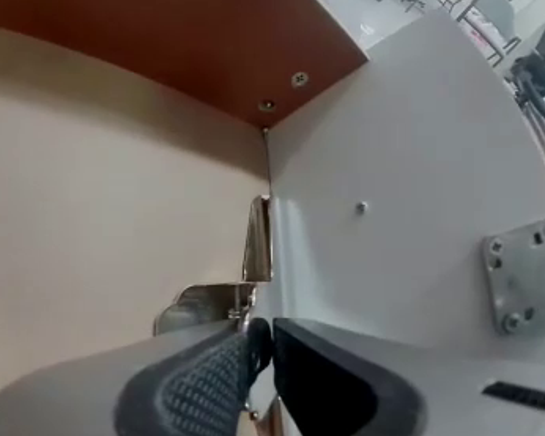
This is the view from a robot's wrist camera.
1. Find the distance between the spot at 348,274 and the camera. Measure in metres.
about 0.130 m
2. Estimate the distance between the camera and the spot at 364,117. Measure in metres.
about 0.128 m
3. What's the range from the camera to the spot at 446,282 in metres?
about 0.096 m
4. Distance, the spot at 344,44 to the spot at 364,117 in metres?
about 0.044 m
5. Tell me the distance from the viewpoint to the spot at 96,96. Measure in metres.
about 0.095 m
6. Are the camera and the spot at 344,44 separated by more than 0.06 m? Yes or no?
yes
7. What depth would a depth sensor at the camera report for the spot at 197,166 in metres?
about 0.133 m
